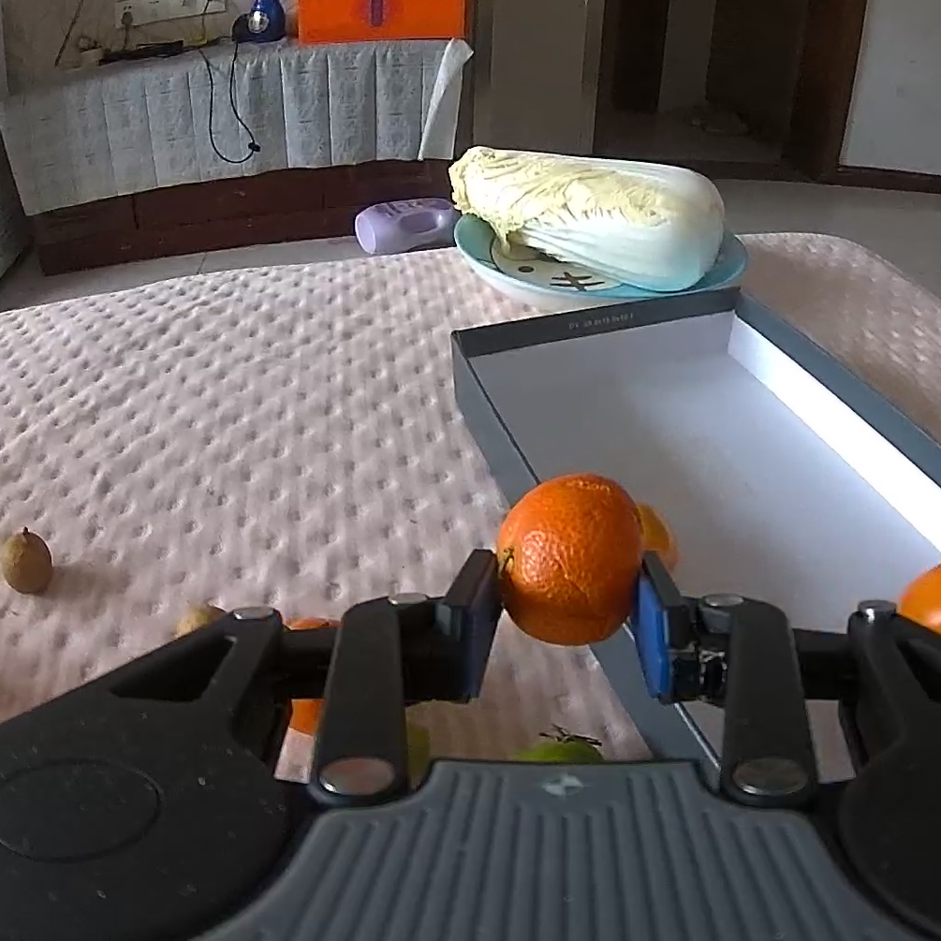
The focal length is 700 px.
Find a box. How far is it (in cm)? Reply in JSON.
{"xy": [896, 418], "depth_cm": 30.2}
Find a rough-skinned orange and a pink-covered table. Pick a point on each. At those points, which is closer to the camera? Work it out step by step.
Rough-skinned orange: at (570, 560), depth ≈ 13.7 cm
Pink-covered table: at (194, 399), depth ≈ 34.6 cm
Comparison: 13.7 < 34.6
Closer: rough-skinned orange
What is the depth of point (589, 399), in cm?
36.1
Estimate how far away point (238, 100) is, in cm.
141.6
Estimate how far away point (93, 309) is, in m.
0.420
